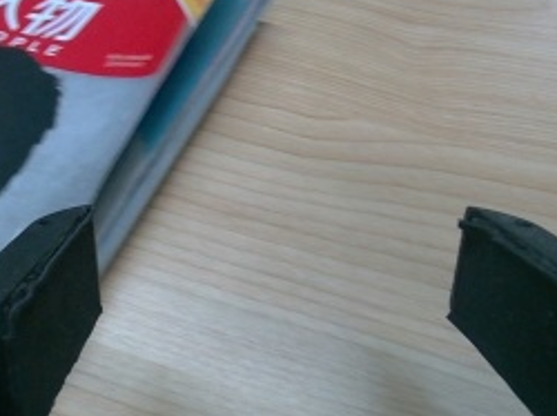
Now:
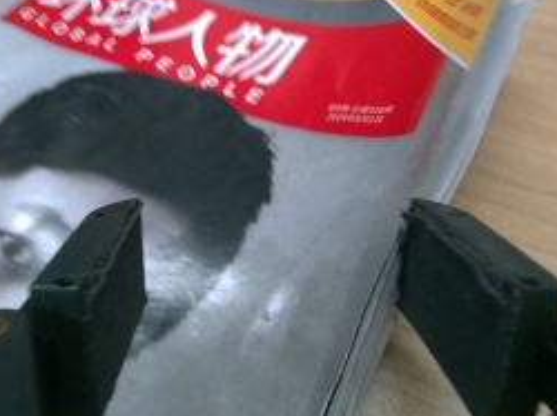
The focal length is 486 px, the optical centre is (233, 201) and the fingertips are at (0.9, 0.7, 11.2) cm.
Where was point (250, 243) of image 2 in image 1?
[33, 158]
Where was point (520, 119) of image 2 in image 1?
[259, 55]
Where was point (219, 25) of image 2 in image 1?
out of view
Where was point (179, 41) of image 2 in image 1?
out of view
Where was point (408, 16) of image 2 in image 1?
out of view
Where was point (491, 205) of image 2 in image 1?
[229, 117]
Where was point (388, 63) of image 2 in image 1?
[155, 23]
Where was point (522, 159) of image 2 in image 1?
[256, 83]
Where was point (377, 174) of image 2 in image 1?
[132, 102]
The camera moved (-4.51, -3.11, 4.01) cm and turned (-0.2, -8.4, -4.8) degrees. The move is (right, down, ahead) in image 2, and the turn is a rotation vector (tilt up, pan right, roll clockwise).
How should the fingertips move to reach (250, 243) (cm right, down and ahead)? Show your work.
Match in image 1: (33, 158)
Lens distortion: small
Corrected for the turn = (33, 158) rotated by (0.2, 8.4, 4.8) degrees = (116, 145)
Parallax in x = 116 - 250 = -134 px
Pixels from centre = 116 - 233 = -117 px
Depth = (focal length × move right - pixels from centre × move ahead) / parallax = (486 × (-4.51) - (-117) × 4.01) / (-134) = (-2191.86 - (-469.17)) / (-134) = -1722.69 / (-134) = 12.9 cm
Right of the camera = (x - centre x) × depth / focal length = (250 - 233) × 12.9 / 486 = 0.5 cm
Down from the camera = (y - centre y) × depth / focal length = (243 - 201) × 12.9 / 486 = 1.1 cm
From the fingertips = (right, down, depth) - fingertips = (0.5, 1.1, 12.9) - (0.9, 0.7, 11.2) = (-0.4, 0.4, 1.7) cm
If I closed now, would that point be between the fingertips? maybe
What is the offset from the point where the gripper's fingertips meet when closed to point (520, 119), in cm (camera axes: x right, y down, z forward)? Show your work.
Match in image 1: (259, 55)
Lens distortion: small
Corrected for the turn = (259, 55) rotated by (0.2, 8.4, 4.8) degrees = (344, 56)
Parallax in x = 344 - 520 = -176 px
Pixels from centre = 344 - 233 = 111 px
Depth = (focal length × move right - pixels from centre × move ahead) / parallax = (486 × (-4.51) - 111 × 4.01) / (-176) = (-2191.86 - 445.11) / (-176) = -2636.97 / (-176) = 15.0 cm
Right of the camera = (x - centre x) × depth / focal length = (520 - 233) × 15.0 / 486 = 8.9 cm
Down from the camera = (y - centre y) × depth / focal length = (119 - 201) × 15.0 / 486 = -2.5 cm
From the fingertips = (right, down, depth) - fingertips = (8.9, -2.5, 15.0) - (0.9, 0.7, 11.2) = (8.0, -3.2, 3.8) cm
If I closed now, would that point be between the fingertips? no
